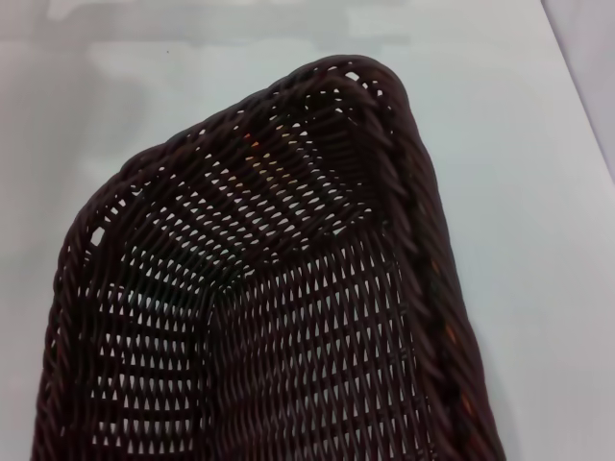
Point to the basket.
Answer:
(288, 287)

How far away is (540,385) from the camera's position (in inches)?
15.08
